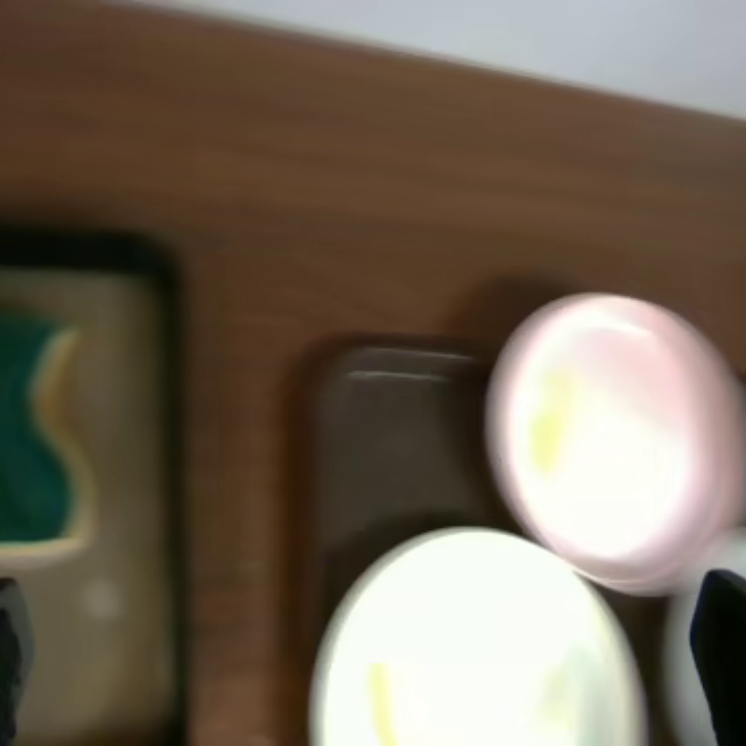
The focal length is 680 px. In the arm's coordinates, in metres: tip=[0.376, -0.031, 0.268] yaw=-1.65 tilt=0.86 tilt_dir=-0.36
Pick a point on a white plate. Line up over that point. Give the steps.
White plate: pixel (473, 651)
Spot straight below the gripper: (196, 624)
Gap right in the picture ≈ 0.155 m
Gap up in the picture ≈ -0.013 m
Picture right, in the arm's axes = (cos(yaw), sin(yaw)) = (cos(-1.65), sin(-1.65)) = (-0.079, -0.997)
Picture up, in the arm's axes = (-sin(yaw), cos(yaw)) = (0.997, -0.079)
Move = gap right · picture right + gap up · picture up = 0.155 · (-0.079, -0.997) + (-0.013) · (0.997, -0.079) = (-0.025, -0.154) m
Target = tip + move = (0.376, -0.031) + (-0.025, -0.154) = (0.351, -0.185) m
Length of the move = √((-0.025)² + (-0.154)²) = 0.156 m
Lined up to begin with (within 0.02 m)? 0.156 ≥ 0.02, so no
